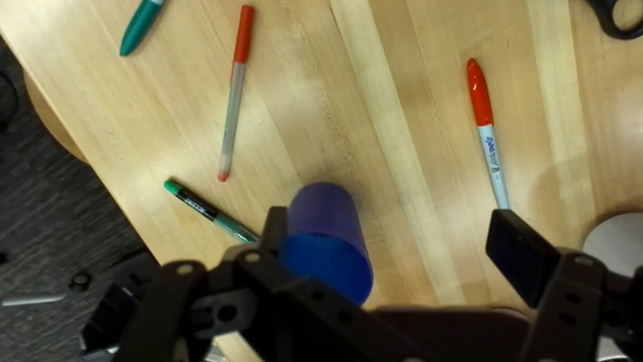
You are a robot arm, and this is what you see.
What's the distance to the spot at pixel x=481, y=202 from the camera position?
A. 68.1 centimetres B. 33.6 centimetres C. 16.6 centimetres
B.
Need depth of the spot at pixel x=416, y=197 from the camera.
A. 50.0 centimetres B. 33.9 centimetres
B.
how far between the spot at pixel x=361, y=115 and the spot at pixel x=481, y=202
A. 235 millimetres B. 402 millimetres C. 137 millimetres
C.
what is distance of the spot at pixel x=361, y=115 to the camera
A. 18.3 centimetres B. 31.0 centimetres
B.
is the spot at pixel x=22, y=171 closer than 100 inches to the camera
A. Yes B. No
A.
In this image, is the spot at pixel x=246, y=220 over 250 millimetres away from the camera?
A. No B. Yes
B.
